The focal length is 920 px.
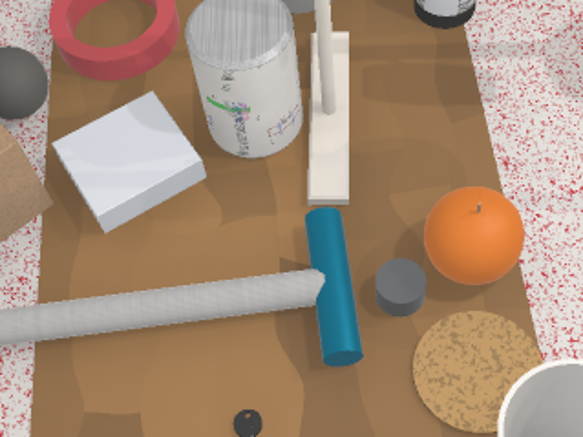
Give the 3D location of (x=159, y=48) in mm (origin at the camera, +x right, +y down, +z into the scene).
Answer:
(-106, -137, 749)

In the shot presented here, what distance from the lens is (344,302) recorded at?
60.8cm

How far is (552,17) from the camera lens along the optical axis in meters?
0.755

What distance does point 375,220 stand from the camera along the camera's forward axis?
2.191ft

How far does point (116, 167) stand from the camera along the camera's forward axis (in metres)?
0.678

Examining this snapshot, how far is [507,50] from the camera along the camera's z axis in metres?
0.741

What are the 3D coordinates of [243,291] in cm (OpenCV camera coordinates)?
(-3.2, 5.0, 61.8)

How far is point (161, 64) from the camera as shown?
29.89 inches

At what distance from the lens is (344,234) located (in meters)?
0.646

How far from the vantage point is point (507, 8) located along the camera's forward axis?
764 mm

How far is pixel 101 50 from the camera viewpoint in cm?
74.0

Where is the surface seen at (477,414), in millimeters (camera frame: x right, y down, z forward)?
(120, 126, 583)
